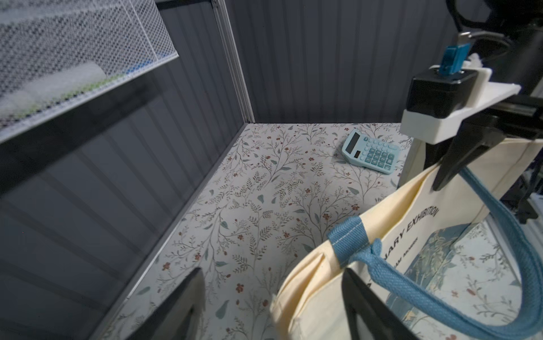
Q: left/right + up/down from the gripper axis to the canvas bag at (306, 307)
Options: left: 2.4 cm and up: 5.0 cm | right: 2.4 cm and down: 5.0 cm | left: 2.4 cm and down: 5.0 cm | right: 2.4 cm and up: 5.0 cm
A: right: 2.4 cm and down: 5.0 cm
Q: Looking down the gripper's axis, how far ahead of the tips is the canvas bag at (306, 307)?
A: 1.4 cm.
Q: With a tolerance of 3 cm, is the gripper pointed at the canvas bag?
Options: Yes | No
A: No
